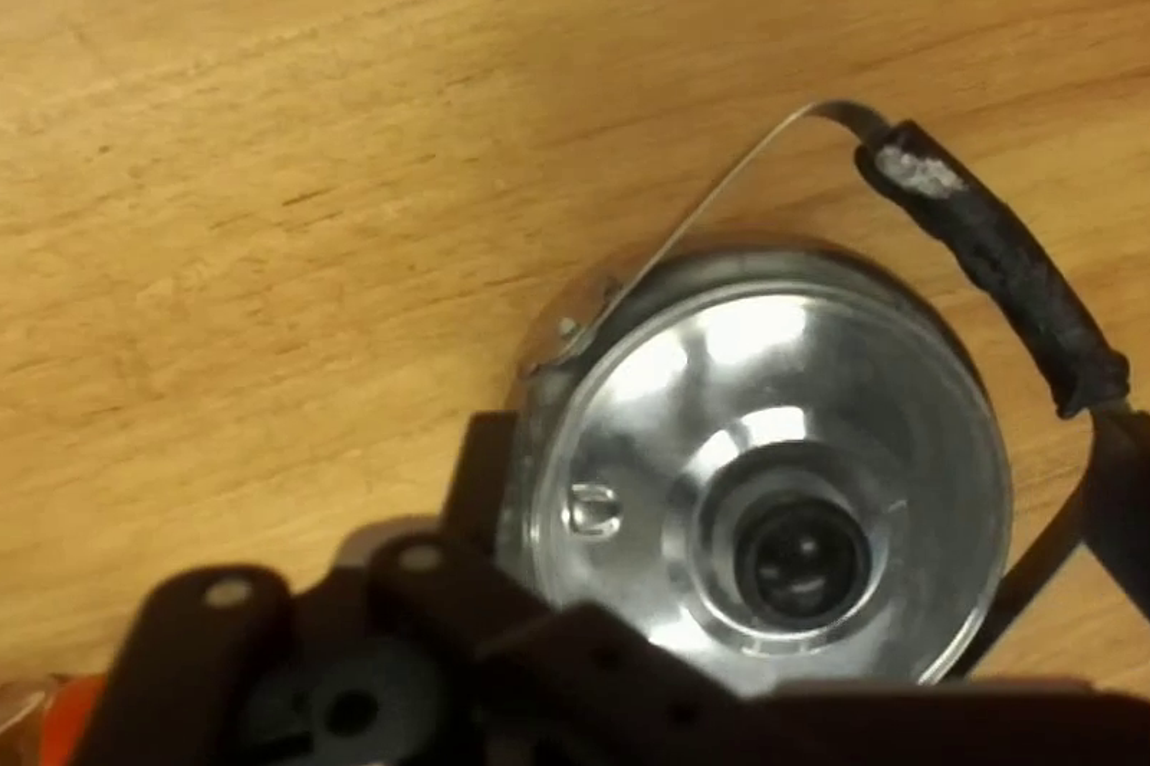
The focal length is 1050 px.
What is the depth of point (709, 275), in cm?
21.0
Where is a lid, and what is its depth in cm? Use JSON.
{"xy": [769, 499], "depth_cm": 21.1}
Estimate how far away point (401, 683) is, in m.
0.111
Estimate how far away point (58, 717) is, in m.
0.247
